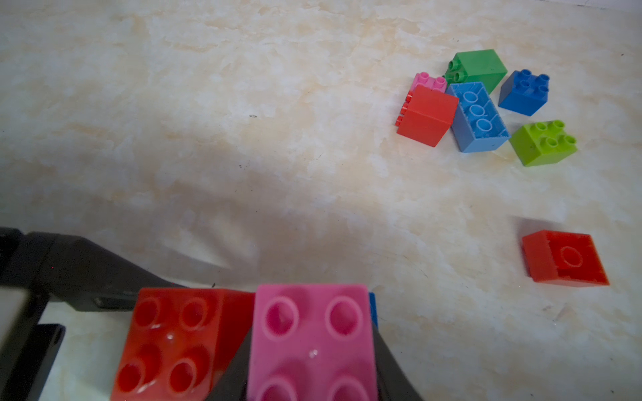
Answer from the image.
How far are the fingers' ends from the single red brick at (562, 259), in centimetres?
About 18.2 centimetres.

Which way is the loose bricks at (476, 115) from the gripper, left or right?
Should be right.

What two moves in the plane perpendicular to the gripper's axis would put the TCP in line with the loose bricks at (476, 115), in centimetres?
The gripper should go 14.9 centimetres right and 5.5 centimetres up.

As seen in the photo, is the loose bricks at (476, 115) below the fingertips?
No.

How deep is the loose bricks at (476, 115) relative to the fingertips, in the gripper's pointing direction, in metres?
0.153 metres forward.

